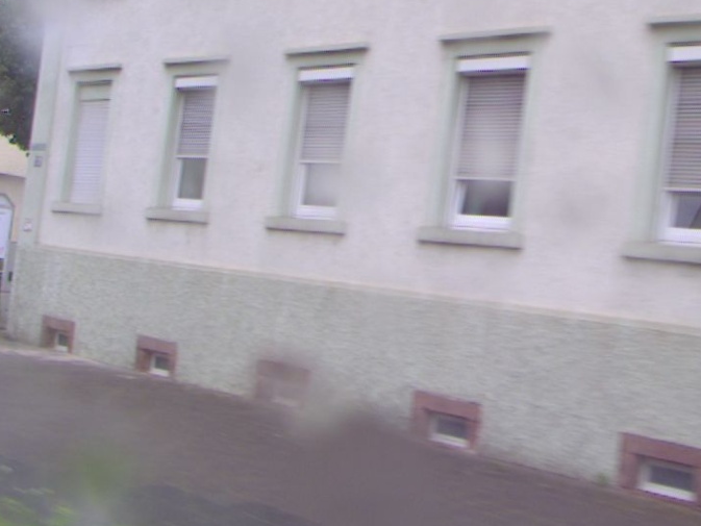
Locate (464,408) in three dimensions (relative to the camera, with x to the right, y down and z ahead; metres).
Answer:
(1.20, 1.47, 10.65)

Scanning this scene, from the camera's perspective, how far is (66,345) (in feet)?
54.9

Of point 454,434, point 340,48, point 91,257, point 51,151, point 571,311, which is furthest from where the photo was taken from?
point 51,151

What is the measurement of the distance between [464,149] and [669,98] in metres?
2.61

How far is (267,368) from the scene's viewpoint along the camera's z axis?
1296cm

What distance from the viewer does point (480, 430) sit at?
10.5 meters

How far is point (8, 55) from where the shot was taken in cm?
2357

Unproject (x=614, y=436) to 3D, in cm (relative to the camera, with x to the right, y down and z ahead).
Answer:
(246, 156, 929)

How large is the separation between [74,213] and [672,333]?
34.5 feet

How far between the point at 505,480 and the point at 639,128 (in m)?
3.43

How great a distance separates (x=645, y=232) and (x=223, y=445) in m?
4.29

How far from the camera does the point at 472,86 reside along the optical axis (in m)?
11.3

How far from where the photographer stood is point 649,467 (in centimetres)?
919

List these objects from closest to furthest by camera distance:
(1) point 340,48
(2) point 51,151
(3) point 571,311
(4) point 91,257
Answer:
(3) point 571,311
(1) point 340,48
(4) point 91,257
(2) point 51,151

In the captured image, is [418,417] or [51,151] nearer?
[418,417]

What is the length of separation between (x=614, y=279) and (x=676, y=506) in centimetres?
214

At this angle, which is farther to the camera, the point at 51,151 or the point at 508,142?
the point at 51,151

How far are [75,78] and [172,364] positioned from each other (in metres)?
5.27

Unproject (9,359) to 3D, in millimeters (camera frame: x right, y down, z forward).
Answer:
(-4498, 1270, 14651)

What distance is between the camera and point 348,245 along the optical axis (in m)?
12.2

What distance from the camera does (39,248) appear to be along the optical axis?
1733 centimetres

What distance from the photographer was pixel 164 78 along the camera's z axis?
50.5ft
